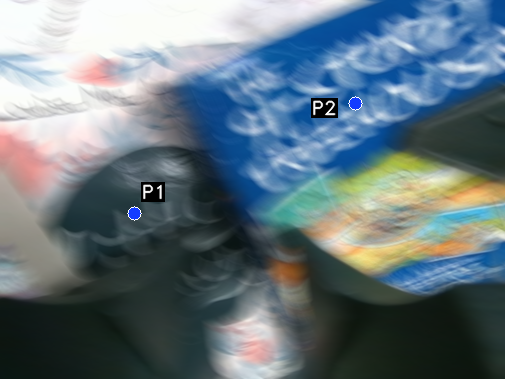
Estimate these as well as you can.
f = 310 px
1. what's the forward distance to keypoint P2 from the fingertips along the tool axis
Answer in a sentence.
Projected onto the approach axis, the distance from the fingertips to keypoint P2 comes to 25 mm.
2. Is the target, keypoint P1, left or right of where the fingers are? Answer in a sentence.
To reach keypoint P1, the hand has to go left.
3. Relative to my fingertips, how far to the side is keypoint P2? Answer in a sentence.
Seen from the wrist camera, keypoint P2 is offset from the fingertips by 47 mm to the right.
